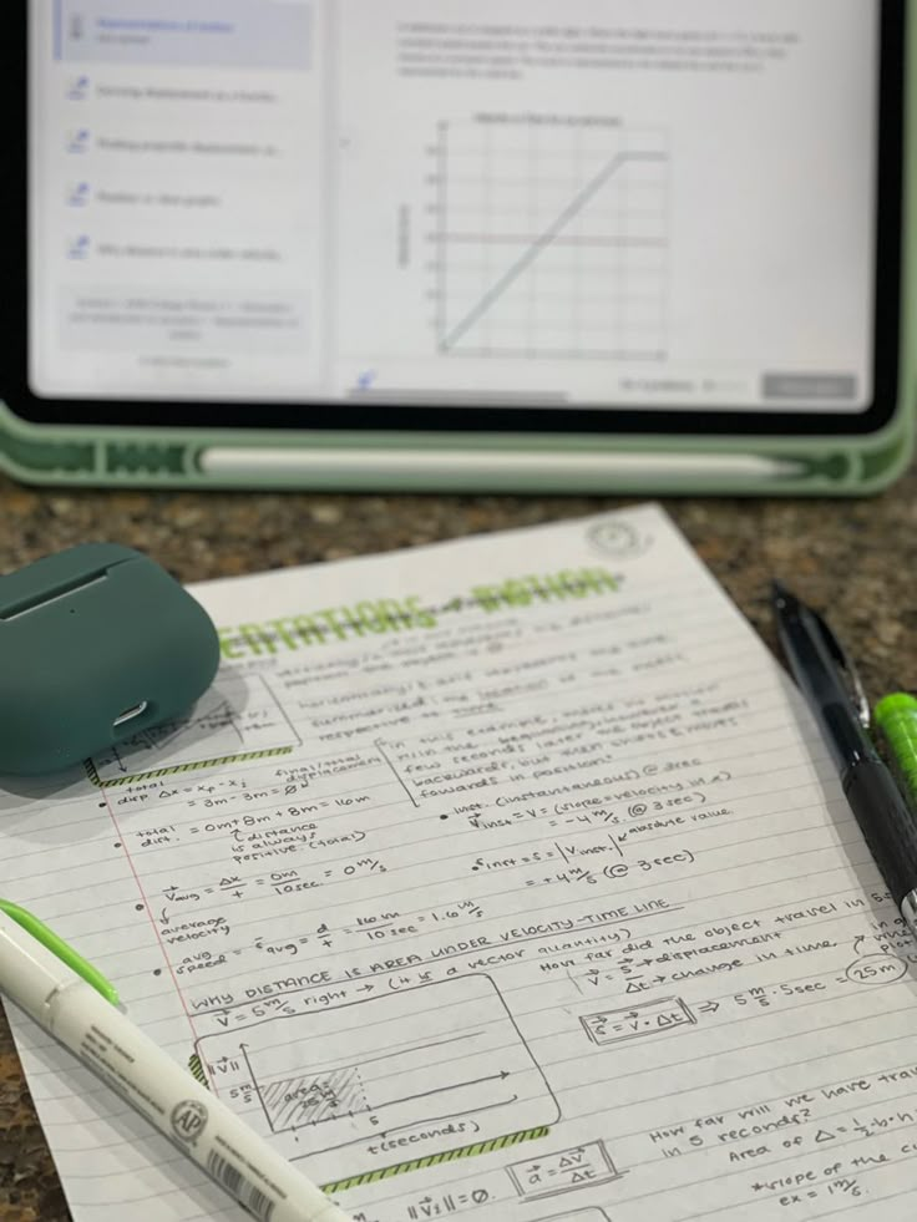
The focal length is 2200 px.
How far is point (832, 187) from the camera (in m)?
0.55
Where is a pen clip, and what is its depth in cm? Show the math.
Pixel: (845, 668)
Opposite edges: (810, 607), (869, 728)
Span in the image = sqrt((869 - 810)^2 + (728 - 607)^2) = 135 px
True span ≈ 3.0 cm
Distance from the camera = focal length * true span / span in the image = 2200 * 3.0 / 135 = 48.9 cm
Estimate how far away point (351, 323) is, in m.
0.55
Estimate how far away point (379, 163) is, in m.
0.55
